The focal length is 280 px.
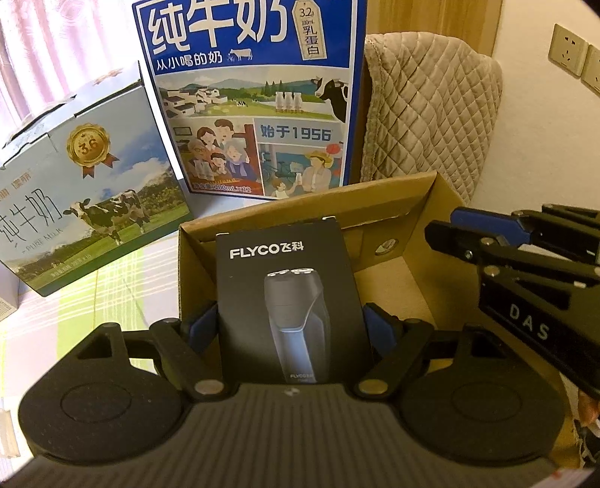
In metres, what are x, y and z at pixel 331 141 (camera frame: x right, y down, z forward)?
(0.042, -0.110, 0.291)

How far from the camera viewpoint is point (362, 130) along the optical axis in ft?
1.284

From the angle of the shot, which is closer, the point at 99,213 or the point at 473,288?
the point at 473,288

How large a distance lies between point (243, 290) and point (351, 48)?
0.733ft

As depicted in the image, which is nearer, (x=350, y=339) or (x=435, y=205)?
(x=350, y=339)

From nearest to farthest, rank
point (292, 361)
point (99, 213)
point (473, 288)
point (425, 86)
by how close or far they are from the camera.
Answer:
point (292, 361), point (473, 288), point (99, 213), point (425, 86)

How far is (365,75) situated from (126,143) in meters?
0.308

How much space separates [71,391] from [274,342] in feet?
0.261

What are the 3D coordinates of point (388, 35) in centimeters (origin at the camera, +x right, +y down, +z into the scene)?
(13.8, -30.0, 30.9)

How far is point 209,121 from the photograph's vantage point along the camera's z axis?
0.291 metres

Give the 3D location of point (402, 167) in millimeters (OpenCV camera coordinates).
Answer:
(197, -137, 467)

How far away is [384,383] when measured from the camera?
6.3cm

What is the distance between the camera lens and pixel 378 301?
284 mm

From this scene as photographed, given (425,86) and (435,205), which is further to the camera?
(425,86)

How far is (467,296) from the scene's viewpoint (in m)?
0.208

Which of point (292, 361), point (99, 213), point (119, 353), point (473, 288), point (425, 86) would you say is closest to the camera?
point (119, 353)

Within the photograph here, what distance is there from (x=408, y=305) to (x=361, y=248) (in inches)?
3.42

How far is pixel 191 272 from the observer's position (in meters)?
0.189

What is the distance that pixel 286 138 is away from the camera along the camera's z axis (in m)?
0.297

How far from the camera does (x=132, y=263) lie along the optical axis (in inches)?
12.97

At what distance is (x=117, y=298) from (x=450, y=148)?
0.644 meters

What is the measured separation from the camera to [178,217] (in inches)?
13.50
